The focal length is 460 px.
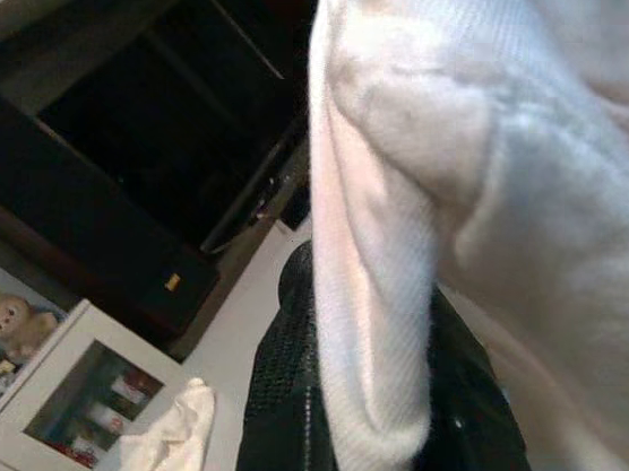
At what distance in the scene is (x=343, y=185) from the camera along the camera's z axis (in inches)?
2.50

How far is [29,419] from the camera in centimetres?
105.2

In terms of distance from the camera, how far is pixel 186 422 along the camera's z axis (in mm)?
610

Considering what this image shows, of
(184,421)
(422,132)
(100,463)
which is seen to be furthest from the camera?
(100,463)

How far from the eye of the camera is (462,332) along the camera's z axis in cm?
7.3

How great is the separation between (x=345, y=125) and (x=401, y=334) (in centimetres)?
2.8

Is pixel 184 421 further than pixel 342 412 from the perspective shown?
Yes

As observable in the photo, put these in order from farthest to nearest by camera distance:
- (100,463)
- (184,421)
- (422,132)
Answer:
(100,463) > (184,421) > (422,132)

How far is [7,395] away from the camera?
104.5 cm

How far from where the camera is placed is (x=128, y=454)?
2.209 ft

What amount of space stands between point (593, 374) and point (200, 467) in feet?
1.860

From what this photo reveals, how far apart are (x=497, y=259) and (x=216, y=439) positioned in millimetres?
586

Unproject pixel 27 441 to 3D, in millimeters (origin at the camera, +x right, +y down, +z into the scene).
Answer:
(-646, 463, 1036)

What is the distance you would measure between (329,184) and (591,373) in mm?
48

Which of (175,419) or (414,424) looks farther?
(175,419)

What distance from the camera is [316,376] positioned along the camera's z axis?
63 mm

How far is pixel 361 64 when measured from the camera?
0.059 metres

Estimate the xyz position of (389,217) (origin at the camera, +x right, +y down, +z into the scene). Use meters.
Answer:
(0.009, -0.002, 0.057)

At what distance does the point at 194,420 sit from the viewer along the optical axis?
0.610 meters

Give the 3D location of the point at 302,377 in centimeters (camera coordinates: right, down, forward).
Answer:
(-0.2, 2.0, 6.4)

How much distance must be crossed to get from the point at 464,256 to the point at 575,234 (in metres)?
0.014

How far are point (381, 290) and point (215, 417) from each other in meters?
0.621

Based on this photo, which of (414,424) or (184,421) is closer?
(414,424)
